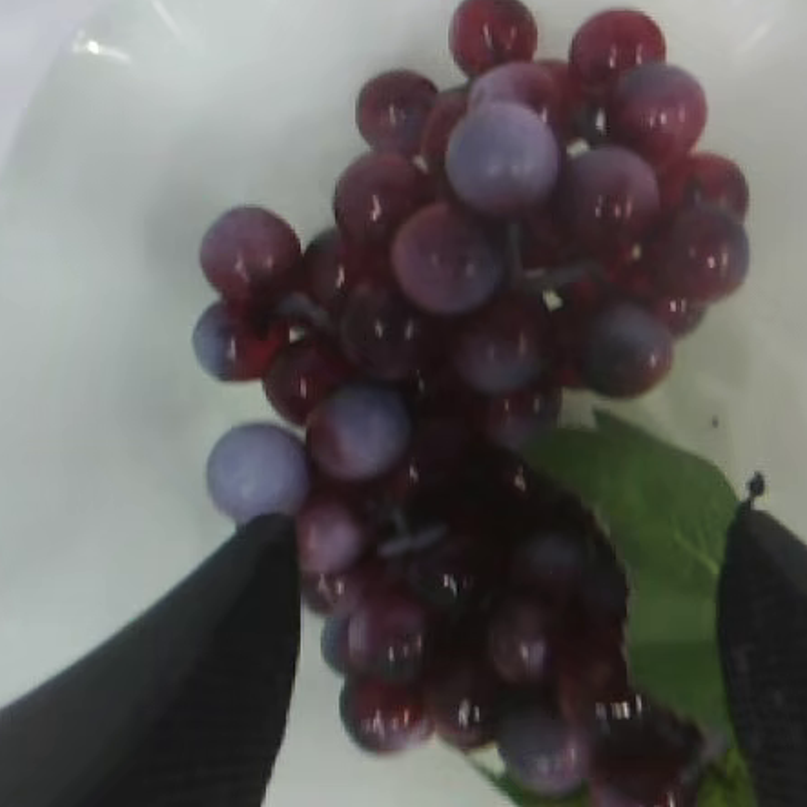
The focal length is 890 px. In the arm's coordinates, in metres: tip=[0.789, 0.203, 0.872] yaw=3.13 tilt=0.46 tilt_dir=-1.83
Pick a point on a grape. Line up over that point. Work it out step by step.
Grape: pixel (478, 352)
Going straight down, the gripper lands at: (477, 530)
Offset right in the image ≈ -0.002 m
Offset up in the image ≈ 0.032 m
Image right, in the arm's axes = (cos(yaw), sin(yaw)) = (cos(3.13), sin(3.13)) = (-1.000, 0.012)
Image up, in the arm's axes = (-sin(yaw), cos(yaw)) = (-0.012, -1.000)
Move = offset right × image right + offset up × image up = -0.002 × (-1.000, 0.012) + 0.032 × (-0.012, -1.000) = (0.002, -0.032) m
New position = tip + move = (0.789, 0.203) + (0.002, -0.032) = (0.791, 0.171) m
Distance to move = √(0.002² + (-0.032)²) = 0.032 m
Lined up before moving (within 0.02 m)? 0.032 ≥ 0.02, so no
